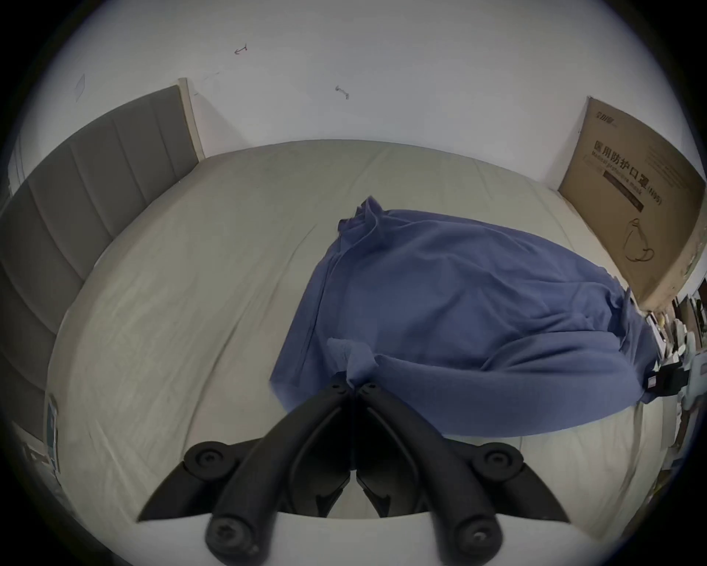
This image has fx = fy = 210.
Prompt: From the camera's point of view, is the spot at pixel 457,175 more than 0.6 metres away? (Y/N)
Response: N

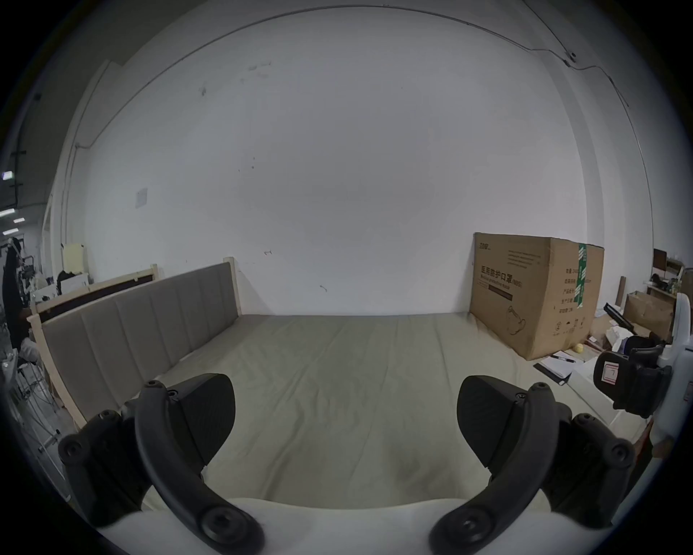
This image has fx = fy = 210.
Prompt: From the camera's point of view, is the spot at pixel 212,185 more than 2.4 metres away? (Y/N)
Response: N

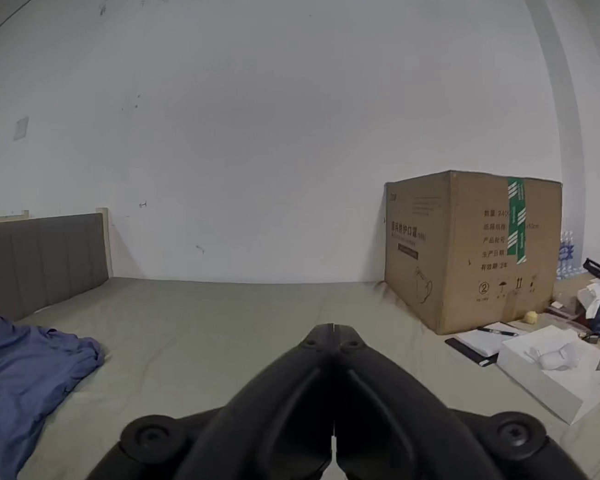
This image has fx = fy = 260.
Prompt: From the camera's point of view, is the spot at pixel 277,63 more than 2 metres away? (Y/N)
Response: N

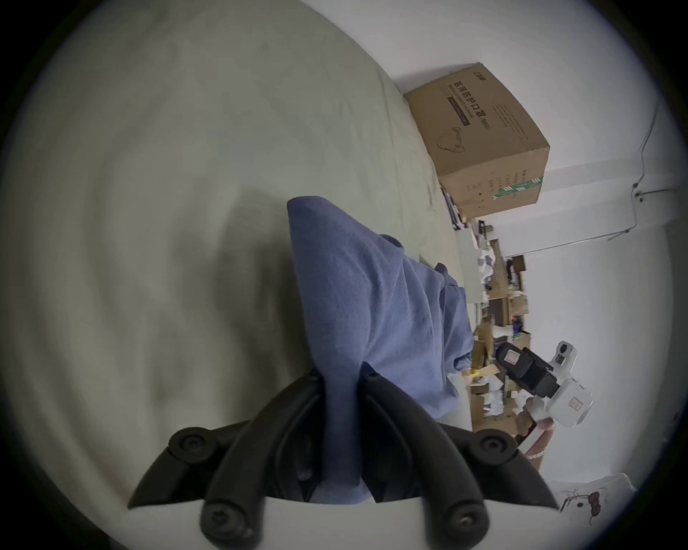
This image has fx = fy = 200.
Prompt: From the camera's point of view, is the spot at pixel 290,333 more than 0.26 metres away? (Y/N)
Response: N

